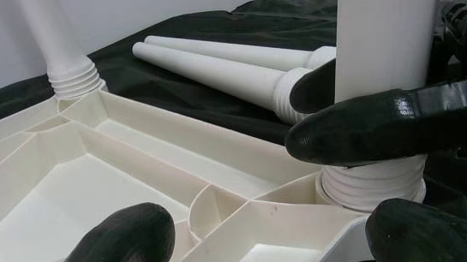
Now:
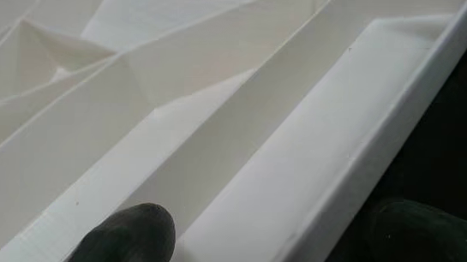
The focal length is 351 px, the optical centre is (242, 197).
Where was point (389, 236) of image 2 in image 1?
on the gripper
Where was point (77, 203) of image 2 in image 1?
out of view
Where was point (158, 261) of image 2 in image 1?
on the gripper
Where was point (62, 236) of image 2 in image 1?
out of view
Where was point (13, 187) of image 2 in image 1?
out of view
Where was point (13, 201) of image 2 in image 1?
out of view
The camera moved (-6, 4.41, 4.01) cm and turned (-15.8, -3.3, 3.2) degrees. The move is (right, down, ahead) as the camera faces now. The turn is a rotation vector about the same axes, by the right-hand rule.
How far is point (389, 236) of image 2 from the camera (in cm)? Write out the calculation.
Match in image 1: it moves with the camera, so can't triangulate
Estimated depth ≈ 8.7 cm
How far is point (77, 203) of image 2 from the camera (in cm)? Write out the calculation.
Match in image 1: out of view, so can't triangulate
Estimated depth ≈ 14.8 cm
